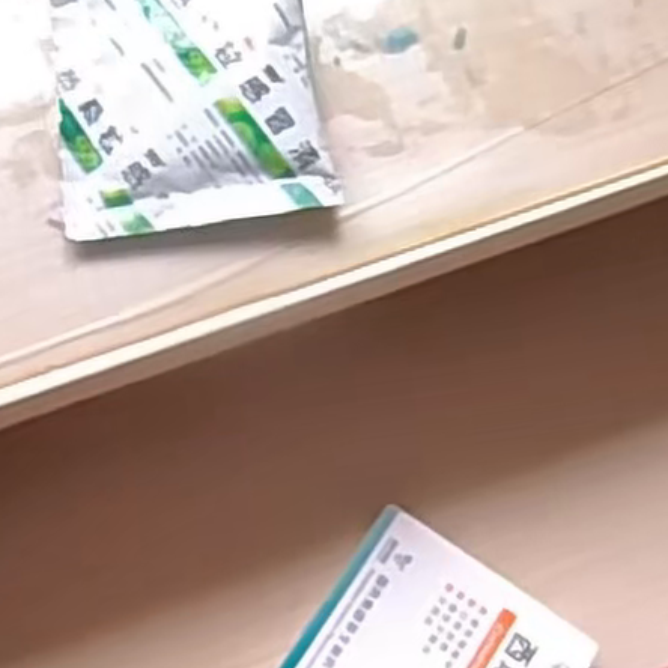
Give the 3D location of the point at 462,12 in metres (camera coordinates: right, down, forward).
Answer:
(0.035, -0.088, 0.298)

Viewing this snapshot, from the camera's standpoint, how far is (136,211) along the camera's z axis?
271 mm

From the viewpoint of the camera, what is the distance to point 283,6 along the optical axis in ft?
0.928

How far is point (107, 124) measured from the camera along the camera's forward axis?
0.276 meters

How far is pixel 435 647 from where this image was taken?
1.050ft

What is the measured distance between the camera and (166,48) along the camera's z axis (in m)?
0.279

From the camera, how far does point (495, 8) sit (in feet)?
0.984

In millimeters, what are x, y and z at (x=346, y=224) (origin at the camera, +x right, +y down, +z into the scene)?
(3, -28, 280)

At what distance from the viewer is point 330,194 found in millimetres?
273

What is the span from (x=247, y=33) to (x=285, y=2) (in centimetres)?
1.4

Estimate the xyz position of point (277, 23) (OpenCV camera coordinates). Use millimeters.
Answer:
(-15, -81, 281)

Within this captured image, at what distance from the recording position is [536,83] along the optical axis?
0.969ft

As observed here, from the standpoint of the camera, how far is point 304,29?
0.284 meters
